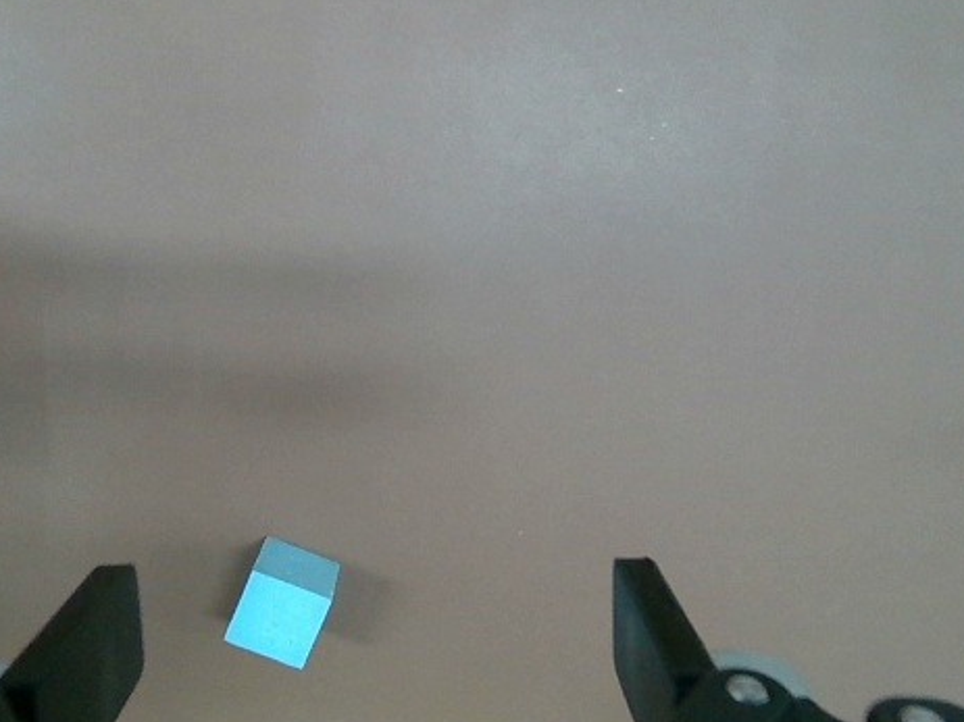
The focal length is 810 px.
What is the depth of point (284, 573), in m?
0.585
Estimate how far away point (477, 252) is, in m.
0.601
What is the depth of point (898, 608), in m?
0.637
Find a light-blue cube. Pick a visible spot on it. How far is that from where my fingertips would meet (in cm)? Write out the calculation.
Where the fingertips would meet: pixel (378, 570), depth: about 16.4 cm
Light-blue cube: pixel (286, 602), depth: about 57.3 cm
Forward = object depth - fingertip depth = 57.3 - 16.4 = 40.9 cm
Right of the fingertips: about -9.3 cm
Down from the fingertips: about 17.2 cm
Total distance = sqrt(forward^2 + right^2 + down^2) = sqrt(40.9^2 + (-9.3)^2 + 17.2^2) = 45.3 cm
